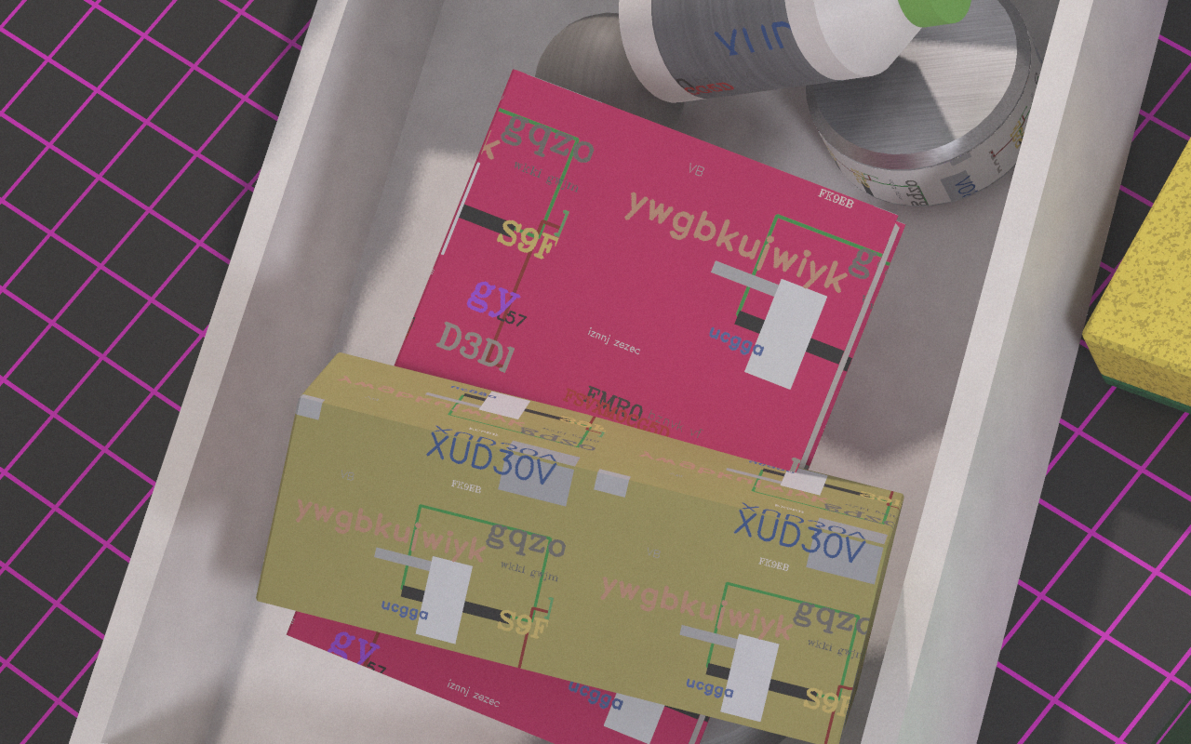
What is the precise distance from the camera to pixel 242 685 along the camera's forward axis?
1928mm

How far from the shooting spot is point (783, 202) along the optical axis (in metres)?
1.82

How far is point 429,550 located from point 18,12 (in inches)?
17.38

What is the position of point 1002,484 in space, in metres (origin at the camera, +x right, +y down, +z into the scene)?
(0.141, 0.039, 1.827)

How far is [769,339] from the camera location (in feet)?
5.96

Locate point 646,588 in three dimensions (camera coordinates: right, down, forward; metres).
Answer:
(0.017, 0.072, 1.761)

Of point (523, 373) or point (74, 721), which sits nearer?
point (523, 373)

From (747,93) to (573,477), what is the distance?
0.28 m

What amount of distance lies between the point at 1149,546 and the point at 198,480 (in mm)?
342

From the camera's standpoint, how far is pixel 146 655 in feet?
6.15

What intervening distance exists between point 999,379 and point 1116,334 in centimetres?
5.6

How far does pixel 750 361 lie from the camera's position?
1816 mm

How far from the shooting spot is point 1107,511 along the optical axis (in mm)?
1854

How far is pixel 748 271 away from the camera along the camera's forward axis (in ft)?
5.97

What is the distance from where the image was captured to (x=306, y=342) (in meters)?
1.97

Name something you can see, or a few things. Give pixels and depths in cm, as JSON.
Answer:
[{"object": "can", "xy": [935, 111], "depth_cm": 191.2}]

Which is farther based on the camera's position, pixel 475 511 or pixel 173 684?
pixel 173 684

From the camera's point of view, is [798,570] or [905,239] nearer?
[798,570]
